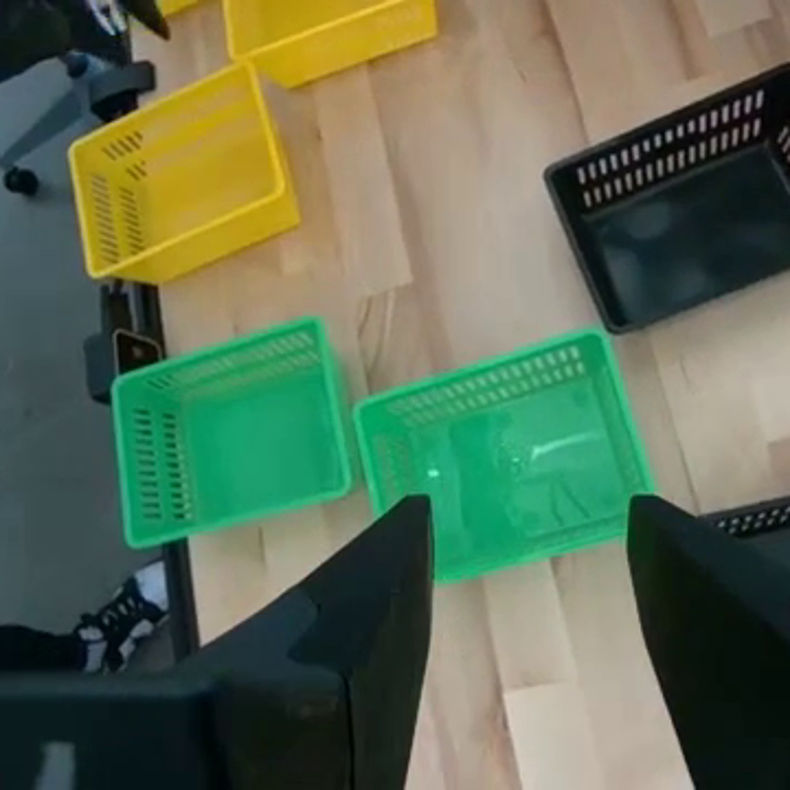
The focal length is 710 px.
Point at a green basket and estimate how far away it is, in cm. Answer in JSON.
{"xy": [227, 415], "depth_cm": 49.4}
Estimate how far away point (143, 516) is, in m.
0.442
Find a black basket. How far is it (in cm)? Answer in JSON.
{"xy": [720, 196], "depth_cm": 44.5}
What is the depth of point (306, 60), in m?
0.510
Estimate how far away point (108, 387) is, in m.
0.463
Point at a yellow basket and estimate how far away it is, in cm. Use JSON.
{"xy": [183, 189], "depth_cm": 54.6}
